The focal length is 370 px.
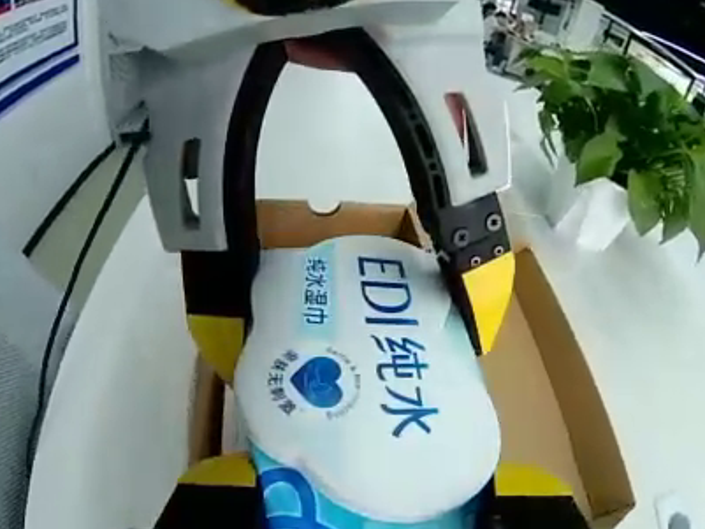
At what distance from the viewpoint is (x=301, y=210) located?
0.324m

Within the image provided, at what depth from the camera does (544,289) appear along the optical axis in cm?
34.6

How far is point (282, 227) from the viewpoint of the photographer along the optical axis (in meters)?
0.332

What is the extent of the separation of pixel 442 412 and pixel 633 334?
0.450 m

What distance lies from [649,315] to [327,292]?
530 millimetres

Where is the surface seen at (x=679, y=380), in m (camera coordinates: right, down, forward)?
(0.429, 0.147, 0.329)

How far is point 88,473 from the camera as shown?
0.199 meters

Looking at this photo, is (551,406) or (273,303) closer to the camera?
(273,303)

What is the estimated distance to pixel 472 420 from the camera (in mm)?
90

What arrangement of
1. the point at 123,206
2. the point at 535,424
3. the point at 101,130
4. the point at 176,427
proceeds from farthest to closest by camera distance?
the point at 101,130 → the point at 123,206 → the point at 535,424 → the point at 176,427

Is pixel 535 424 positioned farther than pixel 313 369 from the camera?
Yes

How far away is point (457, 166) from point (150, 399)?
0.286m

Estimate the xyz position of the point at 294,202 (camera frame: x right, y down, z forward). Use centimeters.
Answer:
(-5.1, -5.4, 32.2)

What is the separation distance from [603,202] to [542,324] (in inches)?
9.71

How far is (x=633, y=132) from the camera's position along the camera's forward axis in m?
0.349

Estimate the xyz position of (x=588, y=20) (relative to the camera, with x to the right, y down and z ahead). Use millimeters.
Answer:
(3626, -4002, 4063)

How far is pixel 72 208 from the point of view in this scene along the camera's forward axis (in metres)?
1.596

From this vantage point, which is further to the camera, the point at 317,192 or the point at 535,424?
the point at 317,192

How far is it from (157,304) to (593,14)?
22.062 ft

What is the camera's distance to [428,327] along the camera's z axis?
114 millimetres

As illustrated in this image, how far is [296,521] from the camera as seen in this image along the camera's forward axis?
0.245 feet

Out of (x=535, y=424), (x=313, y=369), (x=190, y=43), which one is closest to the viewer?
(x=190, y=43)

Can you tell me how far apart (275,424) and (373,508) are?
3.3cm
